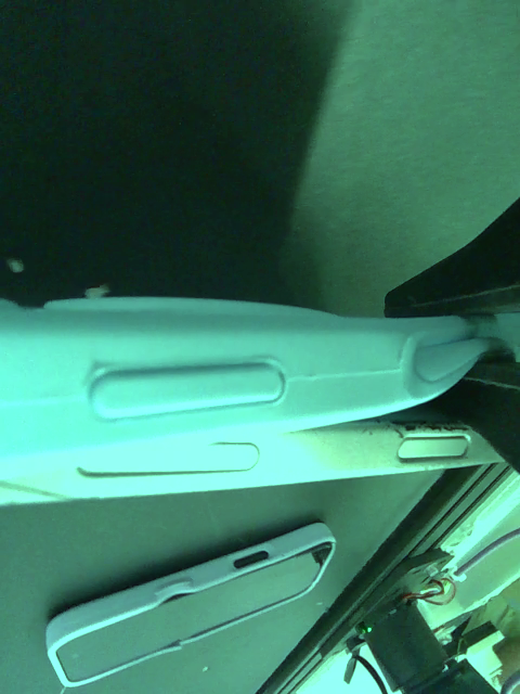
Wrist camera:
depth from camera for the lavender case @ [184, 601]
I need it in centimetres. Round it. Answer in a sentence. From the lens, the lavender case @ [184, 601] is about 21 centimetres away.
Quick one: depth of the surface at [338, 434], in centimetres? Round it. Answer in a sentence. In this image, the depth of the surface at [338, 434] is roughly 6 centimetres.
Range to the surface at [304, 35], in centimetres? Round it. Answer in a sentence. The camera's distance to the surface at [304, 35] comes out to 8 centimetres.
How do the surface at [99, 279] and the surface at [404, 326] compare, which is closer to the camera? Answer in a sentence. When the surface at [99, 279] and the surface at [404, 326] are compared by distance to the camera, the closer is the surface at [404, 326].
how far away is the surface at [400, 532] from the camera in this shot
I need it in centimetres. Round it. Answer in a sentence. From where the picture was taken, the surface at [400, 532] is about 33 centimetres away.
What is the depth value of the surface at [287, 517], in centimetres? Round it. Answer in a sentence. The z-distance from the camera to the surface at [287, 517] is 22 centimetres.
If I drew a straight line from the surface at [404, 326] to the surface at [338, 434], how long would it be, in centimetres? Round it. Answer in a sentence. The segment joining the surface at [404, 326] and the surface at [338, 434] has a length of 2 centimetres.
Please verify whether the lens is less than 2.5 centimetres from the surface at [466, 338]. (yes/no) No.
